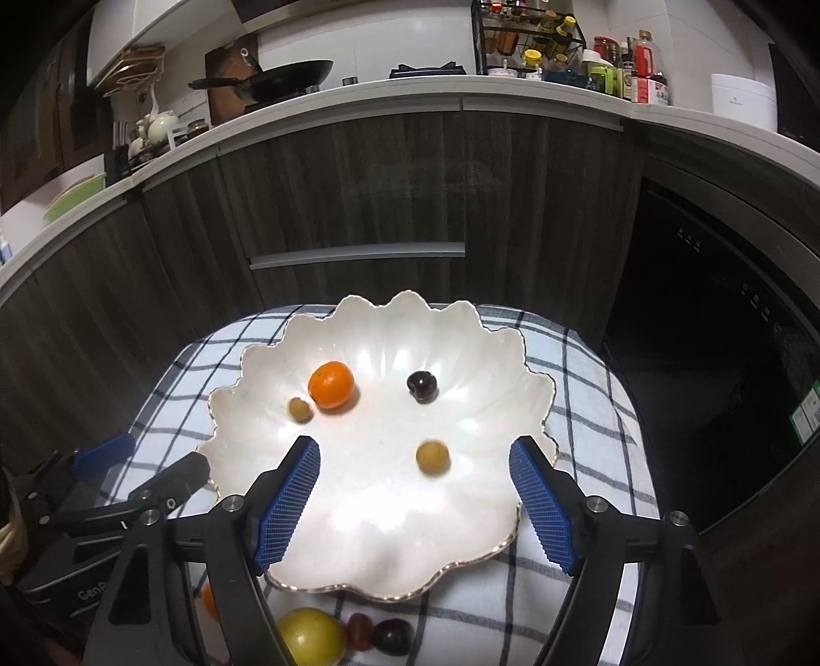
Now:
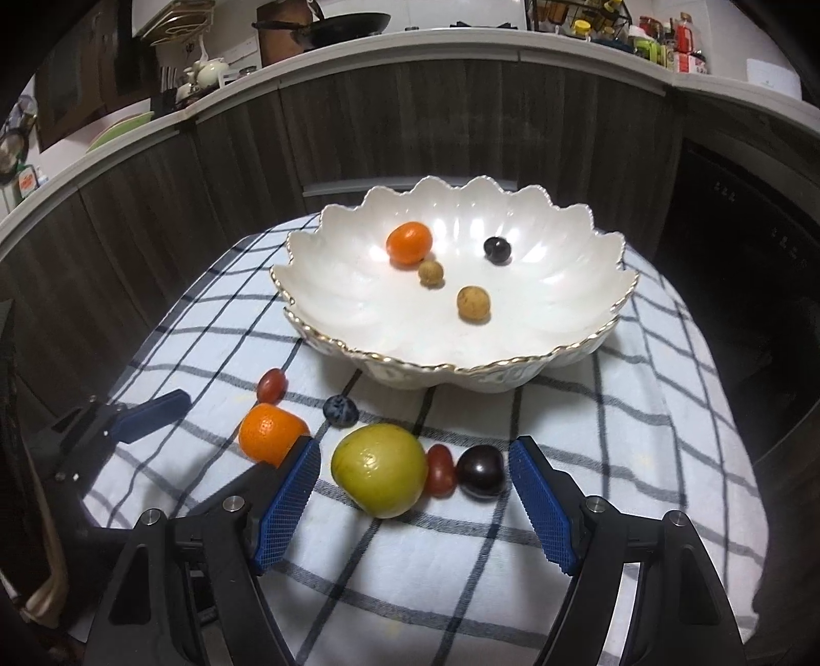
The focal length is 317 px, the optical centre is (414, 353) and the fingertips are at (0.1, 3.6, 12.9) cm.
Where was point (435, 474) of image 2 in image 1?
[355, 638]
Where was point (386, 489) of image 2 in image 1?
[313, 659]
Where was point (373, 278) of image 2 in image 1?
[298, 425]
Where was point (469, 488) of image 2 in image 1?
[383, 650]
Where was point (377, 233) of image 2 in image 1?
[301, 370]
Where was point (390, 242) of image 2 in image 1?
[311, 386]
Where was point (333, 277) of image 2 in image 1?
[256, 431]
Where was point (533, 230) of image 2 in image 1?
[460, 360]
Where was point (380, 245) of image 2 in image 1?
[304, 384]
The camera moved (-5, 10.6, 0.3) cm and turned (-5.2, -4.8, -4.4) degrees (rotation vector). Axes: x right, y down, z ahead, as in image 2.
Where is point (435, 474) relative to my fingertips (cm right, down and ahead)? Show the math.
Same point in image 1: (355, 638)
Lens distortion: too large to triangulate
Depth by eye ~ 15.6 cm
Right of the camera ~ 1.1 cm
Down from the camera ~ 6.3 cm
Offset = (right, down, depth) - fingertips = (1.1, 6.3, 15.6) - (0.1, 3.6, 12.9) = (1.0, 2.7, 2.7) cm
Between the fingers? no
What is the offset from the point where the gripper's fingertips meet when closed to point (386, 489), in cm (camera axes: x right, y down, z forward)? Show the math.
Same point in image 1: (313, 659)
Lens distortion: too large to triangulate
Depth by eye ~ 13.0 cm
Right of the camera ~ -1.2 cm
Down from the camera ~ 6.0 cm
Offset = (right, down, depth) - fingertips = (-1.2, 6.0, 13.0) - (0.1, 3.6, 12.9) = (-1.3, 2.4, 0.1) cm
Between the fingers? no
